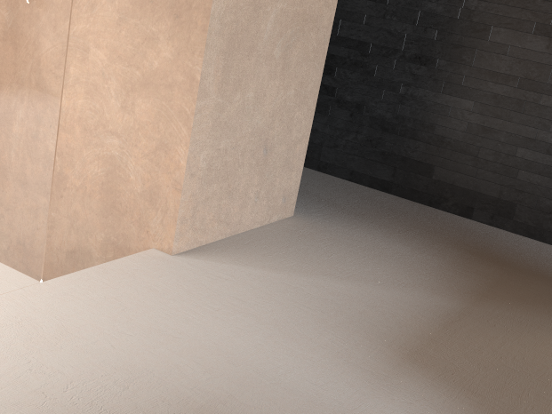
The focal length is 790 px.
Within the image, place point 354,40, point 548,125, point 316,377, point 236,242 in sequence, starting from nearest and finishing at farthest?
point 316,377, point 236,242, point 548,125, point 354,40

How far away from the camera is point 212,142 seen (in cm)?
452

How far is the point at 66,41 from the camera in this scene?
11.5 ft

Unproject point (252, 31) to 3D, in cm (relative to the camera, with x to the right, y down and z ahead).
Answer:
(-14, -101, 452)

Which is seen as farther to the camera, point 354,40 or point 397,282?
point 354,40

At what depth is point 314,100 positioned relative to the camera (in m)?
5.44

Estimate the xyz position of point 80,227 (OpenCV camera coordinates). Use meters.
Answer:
(-1.21, 0.13, 4.86)

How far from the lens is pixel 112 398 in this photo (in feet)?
9.84

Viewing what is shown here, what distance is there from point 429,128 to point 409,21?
2.95ft

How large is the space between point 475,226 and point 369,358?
293 cm

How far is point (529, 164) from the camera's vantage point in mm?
6267

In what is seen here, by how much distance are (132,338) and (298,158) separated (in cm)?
236

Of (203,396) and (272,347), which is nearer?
(203,396)

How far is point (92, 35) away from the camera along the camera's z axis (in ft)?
15.0

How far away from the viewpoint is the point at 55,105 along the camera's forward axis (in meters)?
3.58

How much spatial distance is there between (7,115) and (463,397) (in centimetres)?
235

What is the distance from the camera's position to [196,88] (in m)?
4.25

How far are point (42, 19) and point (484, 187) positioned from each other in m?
4.17

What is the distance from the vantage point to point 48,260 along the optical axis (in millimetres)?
5052

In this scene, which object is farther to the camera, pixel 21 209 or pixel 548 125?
pixel 548 125

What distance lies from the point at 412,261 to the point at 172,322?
2.08 m

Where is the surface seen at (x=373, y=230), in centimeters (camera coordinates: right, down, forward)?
(71, 17, 575)

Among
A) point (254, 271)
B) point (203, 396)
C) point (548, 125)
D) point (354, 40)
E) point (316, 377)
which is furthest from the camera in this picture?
point (354, 40)
